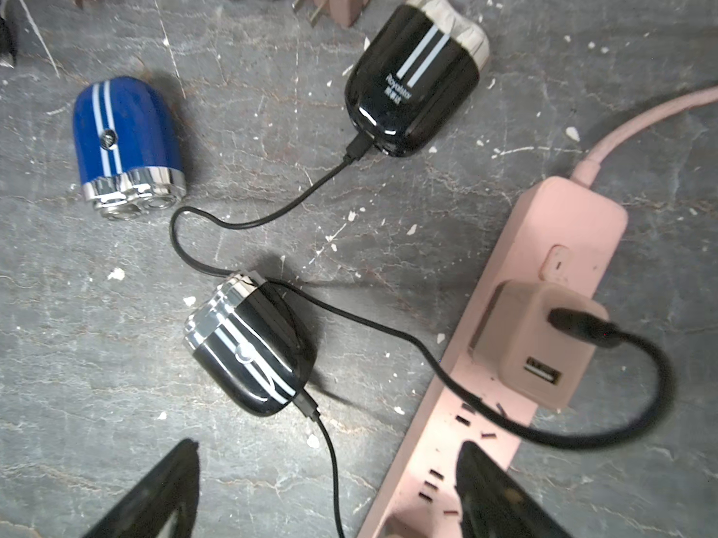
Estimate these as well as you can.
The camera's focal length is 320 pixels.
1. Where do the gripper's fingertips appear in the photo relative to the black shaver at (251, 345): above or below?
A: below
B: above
A
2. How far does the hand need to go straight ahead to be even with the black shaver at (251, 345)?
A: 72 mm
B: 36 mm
A
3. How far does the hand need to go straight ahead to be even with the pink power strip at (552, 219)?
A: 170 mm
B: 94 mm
B
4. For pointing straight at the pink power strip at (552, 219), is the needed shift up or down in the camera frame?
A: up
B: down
A
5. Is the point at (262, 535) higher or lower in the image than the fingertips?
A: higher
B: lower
B
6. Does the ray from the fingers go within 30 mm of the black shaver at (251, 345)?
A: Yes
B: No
B
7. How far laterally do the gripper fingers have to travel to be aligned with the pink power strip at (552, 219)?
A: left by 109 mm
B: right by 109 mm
B
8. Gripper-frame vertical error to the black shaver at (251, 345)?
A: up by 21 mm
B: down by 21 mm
B
